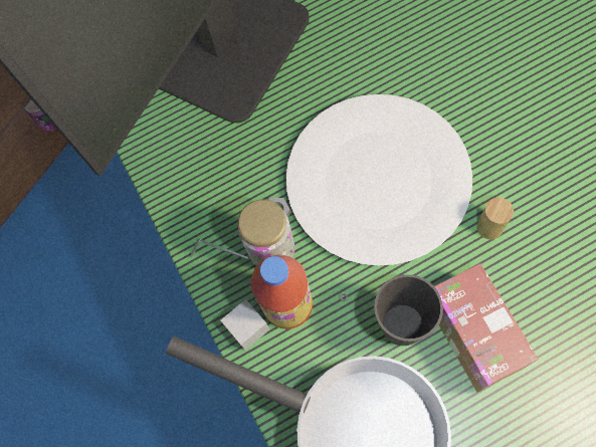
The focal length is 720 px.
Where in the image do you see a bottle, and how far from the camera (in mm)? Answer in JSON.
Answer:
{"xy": [282, 291], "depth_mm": 804}

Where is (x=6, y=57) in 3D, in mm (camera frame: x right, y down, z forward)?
(-262, -149, 644)

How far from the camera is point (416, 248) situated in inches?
37.13

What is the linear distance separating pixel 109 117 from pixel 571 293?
0.620 meters

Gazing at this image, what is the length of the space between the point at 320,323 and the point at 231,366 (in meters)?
0.162

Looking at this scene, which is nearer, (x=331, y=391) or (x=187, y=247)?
(x=331, y=391)

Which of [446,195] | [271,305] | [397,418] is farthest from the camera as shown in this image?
[446,195]

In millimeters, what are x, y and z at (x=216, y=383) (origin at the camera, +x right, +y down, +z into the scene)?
(-195, 383, 1713)

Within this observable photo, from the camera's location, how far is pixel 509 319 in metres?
0.839

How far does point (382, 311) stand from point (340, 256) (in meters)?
0.098

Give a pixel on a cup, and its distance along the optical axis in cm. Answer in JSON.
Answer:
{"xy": [408, 308], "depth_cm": 92.8}

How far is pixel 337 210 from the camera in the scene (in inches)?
38.57

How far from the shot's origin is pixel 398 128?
3.315 ft

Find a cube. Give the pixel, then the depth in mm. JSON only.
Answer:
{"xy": [245, 324], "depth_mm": 898}

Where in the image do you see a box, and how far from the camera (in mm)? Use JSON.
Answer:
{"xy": [481, 328], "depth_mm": 838}

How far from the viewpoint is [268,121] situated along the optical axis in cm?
103.7

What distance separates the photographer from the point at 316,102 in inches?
40.99

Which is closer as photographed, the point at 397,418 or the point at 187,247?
the point at 397,418

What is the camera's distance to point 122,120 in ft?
2.872

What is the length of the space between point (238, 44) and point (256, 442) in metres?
0.975

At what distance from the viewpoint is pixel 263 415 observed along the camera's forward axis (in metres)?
0.901
